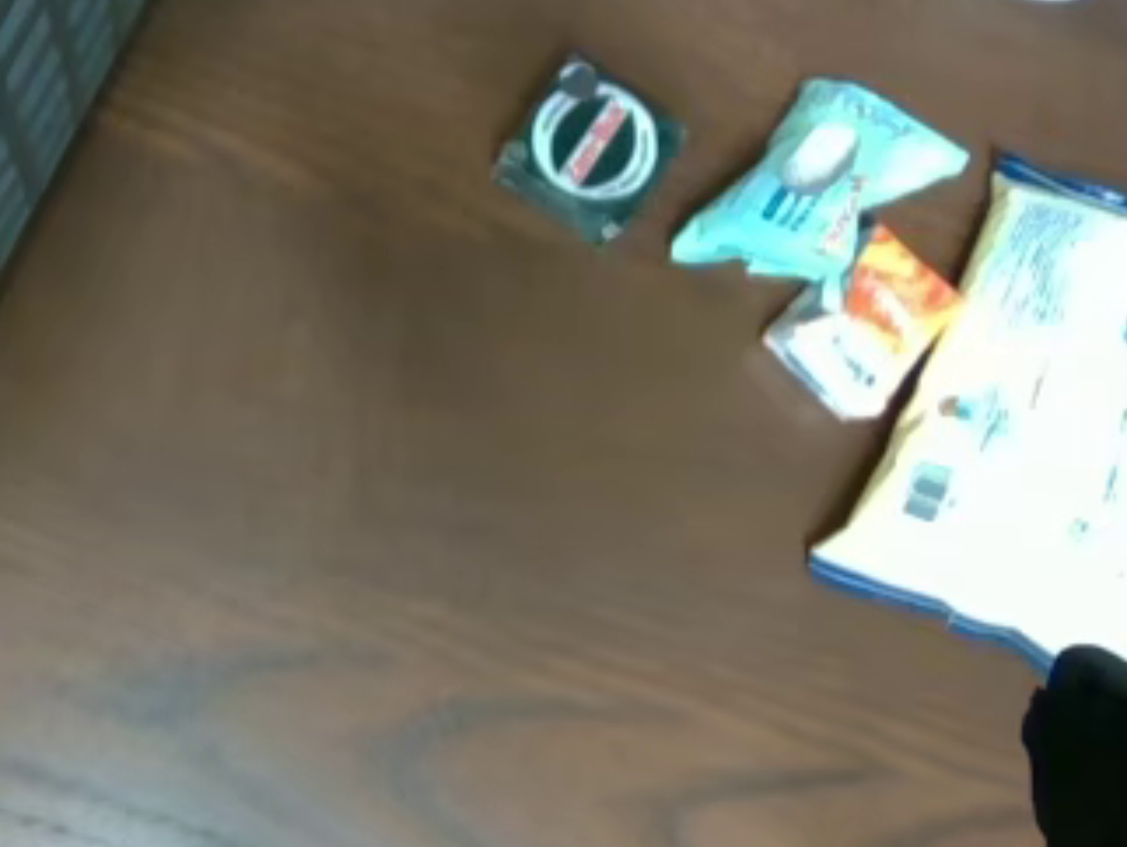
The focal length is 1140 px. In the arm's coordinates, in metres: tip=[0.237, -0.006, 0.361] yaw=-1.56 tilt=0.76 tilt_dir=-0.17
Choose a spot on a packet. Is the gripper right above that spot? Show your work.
Packet: at (855, 152)
Going straight down, the gripper lands at: (307, 662)
Gap right in the picture ≈ 0.224 m
Gap up in the picture ≈ 0.214 m
Picture right, in the arm's axes = (cos(yaw), sin(yaw)) = (cos(-1.56), sin(-1.56)) = (0.011, -1.000)
Picture up, in the arm's axes = (-sin(yaw), cos(yaw)) = (1.000, 0.011)
Move = gap right × picture right + gap up × picture up = 0.224 × (0.011, -1.000) + 0.214 × (1.000, 0.011) = (0.216, -0.222) m
New position = tip + move = (0.237, -0.006) + (0.216, -0.222) = (0.453, -0.228) m
Length of the move = √(0.216² + (-0.222)²) = 0.310 m
Lined up (within 0.02 m)? 0.310 ≥ 0.02, so no
